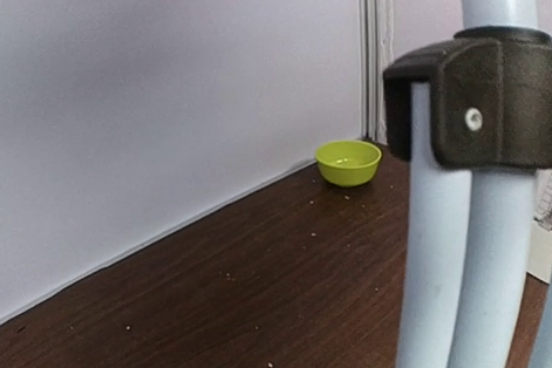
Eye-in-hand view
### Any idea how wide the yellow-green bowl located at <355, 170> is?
3.8 inches.

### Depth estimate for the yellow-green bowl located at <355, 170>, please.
24.0 inches.

